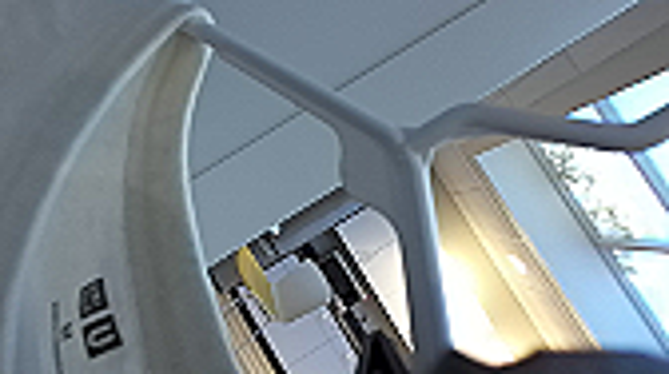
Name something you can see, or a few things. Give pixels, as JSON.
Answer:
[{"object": "thin white plastic hanger", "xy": [388, 165]}]

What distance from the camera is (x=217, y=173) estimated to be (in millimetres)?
420

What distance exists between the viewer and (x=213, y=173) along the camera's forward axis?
0.419m

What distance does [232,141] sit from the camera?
0.416 meters
